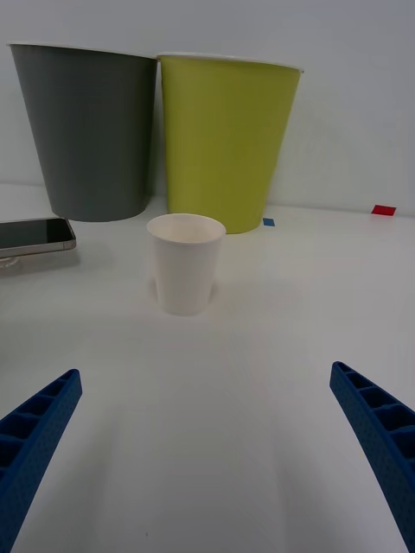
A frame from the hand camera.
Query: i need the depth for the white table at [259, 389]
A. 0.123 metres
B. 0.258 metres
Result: B
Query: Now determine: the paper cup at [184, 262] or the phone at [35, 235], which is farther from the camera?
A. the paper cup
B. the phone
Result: B
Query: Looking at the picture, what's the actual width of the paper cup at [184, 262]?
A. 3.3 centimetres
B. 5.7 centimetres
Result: B
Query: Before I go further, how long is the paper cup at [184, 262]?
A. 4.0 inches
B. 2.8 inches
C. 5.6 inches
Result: A
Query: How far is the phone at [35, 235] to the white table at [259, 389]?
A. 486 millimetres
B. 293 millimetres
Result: B
